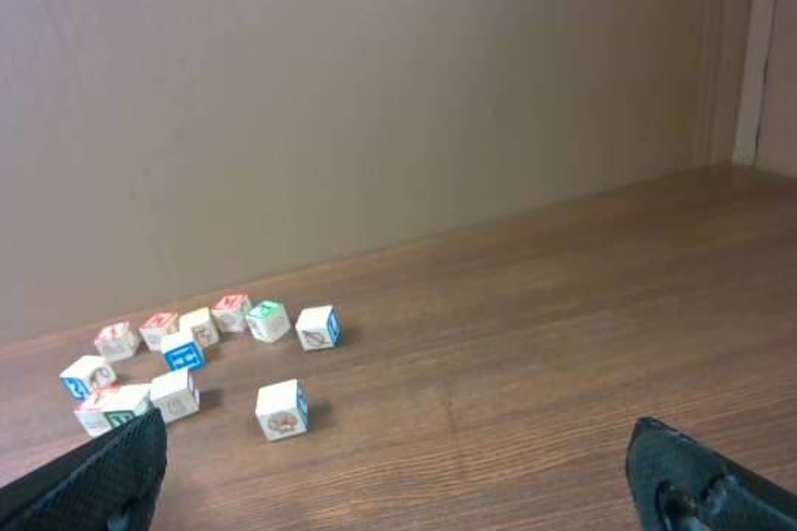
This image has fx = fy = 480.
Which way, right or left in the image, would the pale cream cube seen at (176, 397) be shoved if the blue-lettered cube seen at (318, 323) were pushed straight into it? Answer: left
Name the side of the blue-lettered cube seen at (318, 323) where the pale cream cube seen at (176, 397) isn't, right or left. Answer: right
